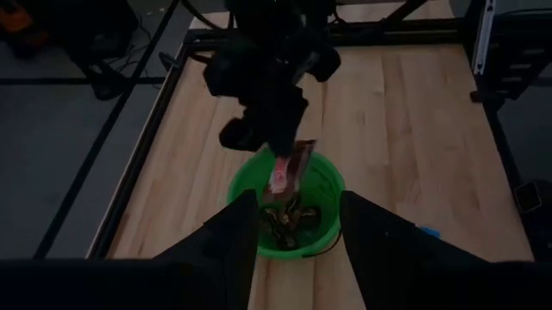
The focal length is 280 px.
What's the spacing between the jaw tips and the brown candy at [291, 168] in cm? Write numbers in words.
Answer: eighteen centimetres
